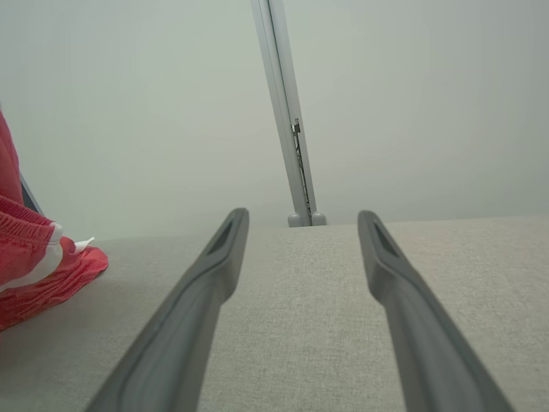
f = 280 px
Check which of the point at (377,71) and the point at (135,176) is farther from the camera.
the point at (135,176)
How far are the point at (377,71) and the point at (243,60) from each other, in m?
0.305m
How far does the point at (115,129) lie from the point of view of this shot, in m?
0.852m
